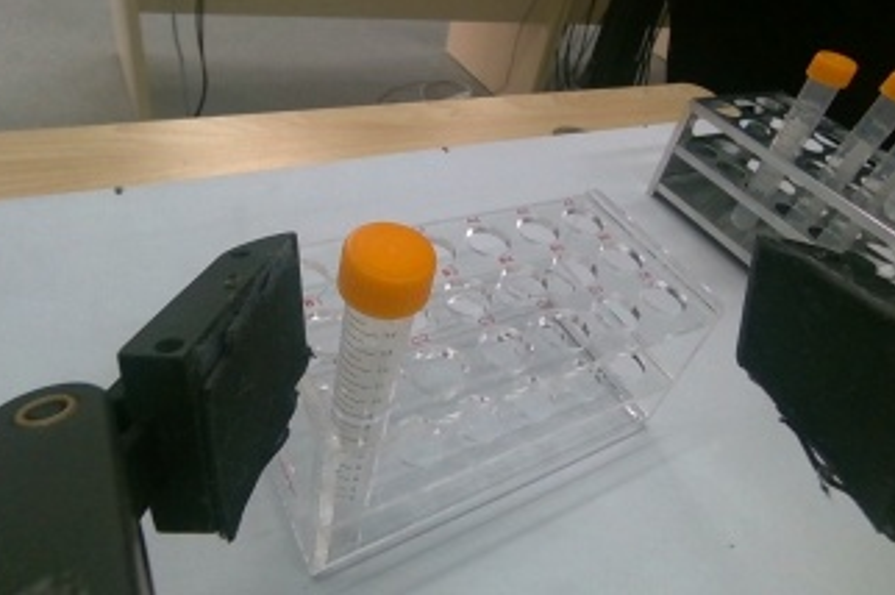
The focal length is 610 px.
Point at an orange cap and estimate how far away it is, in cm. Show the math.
Pixel: (390, 254)
Endpoints: (387, 223), (387, 318)
Size in pixels = 318 - 223 = 95 px
Real size ≈ 2.2 cm
Distance = focal length · real size / size in pixels = 610 · 2.2 / 95 = 14.1 cm
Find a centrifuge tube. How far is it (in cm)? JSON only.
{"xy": [832, 70], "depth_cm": 30.9}
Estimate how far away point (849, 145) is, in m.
0.338
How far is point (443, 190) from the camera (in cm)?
37.5
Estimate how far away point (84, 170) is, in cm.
35.1
